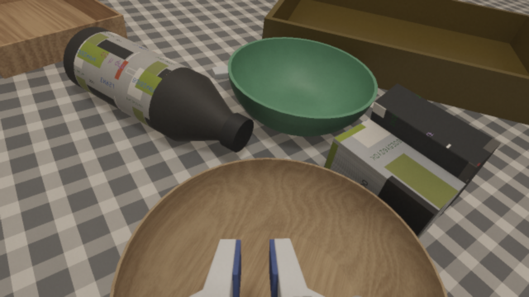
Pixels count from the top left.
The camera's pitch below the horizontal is 43°.
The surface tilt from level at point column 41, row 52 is 90°.
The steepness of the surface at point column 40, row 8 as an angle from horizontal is 0°.
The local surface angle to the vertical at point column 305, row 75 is 45°.
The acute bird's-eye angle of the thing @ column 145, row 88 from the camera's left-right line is 32°.
